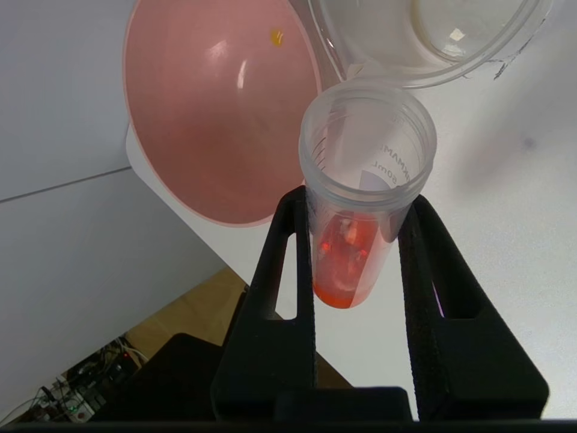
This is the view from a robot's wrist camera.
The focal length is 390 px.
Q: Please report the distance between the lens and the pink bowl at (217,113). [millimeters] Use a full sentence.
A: In camera coordinates, the pink bowl at (217,113) has a depth of 294mm.
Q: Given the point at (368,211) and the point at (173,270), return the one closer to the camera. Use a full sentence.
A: In this photo, of the point at (368,211) and the point at (173,270), the one closer to the camera is the point at (368,211).
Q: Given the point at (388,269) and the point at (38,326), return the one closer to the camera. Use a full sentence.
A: Of the point at (388,269) and the point at (38,326), nearest the camera position is the point at (388,269).
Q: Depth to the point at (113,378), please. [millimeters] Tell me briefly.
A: The depth at the point at (113,378) is 2665mm.
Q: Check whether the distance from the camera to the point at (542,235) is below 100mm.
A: No.
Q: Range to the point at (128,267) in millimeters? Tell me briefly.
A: The point at (128,267) lies at roughly 591mm from the camera.
